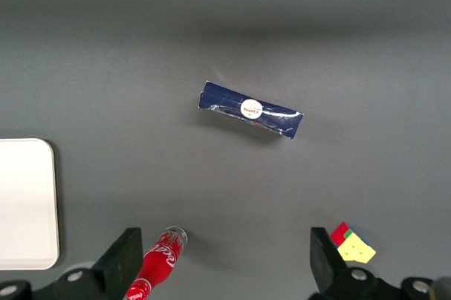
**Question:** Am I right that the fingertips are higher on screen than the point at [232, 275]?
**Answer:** Yes.

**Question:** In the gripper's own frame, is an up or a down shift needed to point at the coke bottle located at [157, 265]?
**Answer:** Down.

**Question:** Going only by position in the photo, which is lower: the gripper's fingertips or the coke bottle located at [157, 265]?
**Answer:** The coke bottle located at [157, 265].

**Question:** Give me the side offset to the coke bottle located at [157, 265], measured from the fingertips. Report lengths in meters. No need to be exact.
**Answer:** Left by 0.12 m.

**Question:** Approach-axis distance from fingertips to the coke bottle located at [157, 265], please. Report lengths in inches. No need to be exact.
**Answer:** 11 in.

